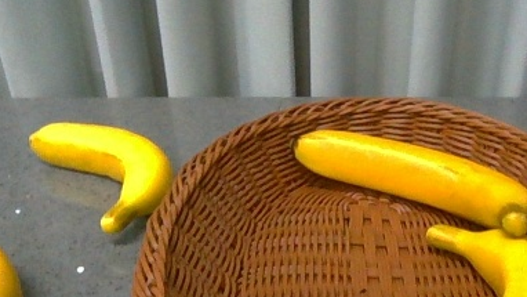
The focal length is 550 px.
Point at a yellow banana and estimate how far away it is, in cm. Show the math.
Position in the image: (446, 181)
Edge pixels: (408, 198), (424, 148)
Apparent size = √((424 - 408)² + (198 - 148)²) = 52 px
True size ≈ 3.7 cm
Distance from the camera = focal length · true size / apparent size = 550 · 3.7 / 52 = 39.1 cm
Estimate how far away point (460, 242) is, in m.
0.340
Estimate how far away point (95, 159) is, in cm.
46.4
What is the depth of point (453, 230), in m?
0.350
